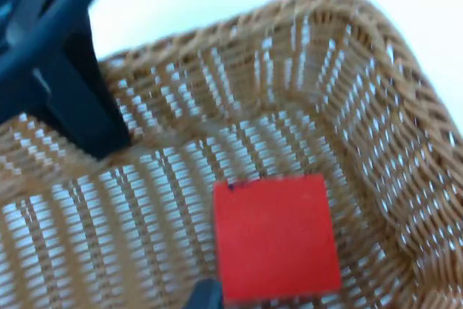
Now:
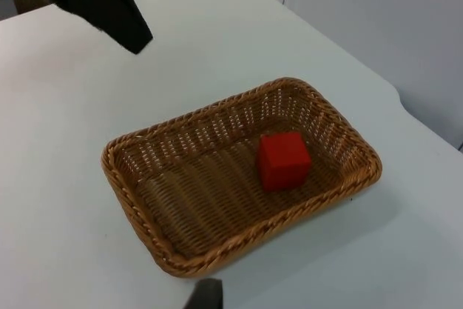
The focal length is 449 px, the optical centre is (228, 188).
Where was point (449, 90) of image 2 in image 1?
out of view
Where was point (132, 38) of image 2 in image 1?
moved
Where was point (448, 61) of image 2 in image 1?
out of view
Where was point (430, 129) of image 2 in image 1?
out of view
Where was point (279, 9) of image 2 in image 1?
out of view
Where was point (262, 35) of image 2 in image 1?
out of view
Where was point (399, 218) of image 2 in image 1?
out of view
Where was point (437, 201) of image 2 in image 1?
out of view
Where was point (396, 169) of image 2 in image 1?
out of view
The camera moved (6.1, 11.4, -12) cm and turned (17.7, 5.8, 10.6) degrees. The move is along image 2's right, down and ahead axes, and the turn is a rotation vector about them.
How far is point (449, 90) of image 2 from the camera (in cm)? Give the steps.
Match in image 1: out of view, so can't triangulate
Depth by eye ≈ 64.7 cm
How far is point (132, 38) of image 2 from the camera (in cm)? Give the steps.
Match in image 1: it moved, so can't triangulate
Depth by eye ≈ 34.1 cm
